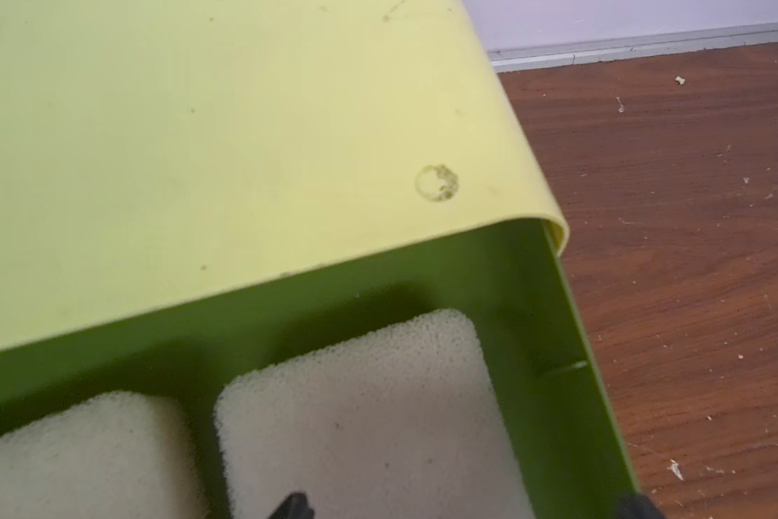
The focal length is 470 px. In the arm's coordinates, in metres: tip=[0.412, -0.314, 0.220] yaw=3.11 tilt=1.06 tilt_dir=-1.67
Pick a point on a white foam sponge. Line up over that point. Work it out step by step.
White foam sponge: pixel (369, 418)
Spot straight below the gripper: (447, 509)
Gap right in the image ≈ -0.021 m
Gap up in the image ≈ 0.018 m
Image right, in the arm's axes = (cos(yaw), sin(yaw)) = (cos(3.11), sin(3.11)) = (-1.000, 0.032)
Image up, in the arm's axes = (-sin(yaw), cos(yaw)) = (-0.032, -1.000)
Move = gap right × image right + gap up × image up = -0.021 × (-1.000, 0.032) + 0.018 × (-0.032, -1.000) = (0.020, -0.019) m
Goal = tip + move = (0.412, -0.314) + (0.020, -0.019) = (0.432, -0.333) m
Length of the move = √(0.020² + (-0.019)²) = 0.028 m
Lined up already (within 0.02 m)? 0.028 ≥ 0.02, so no
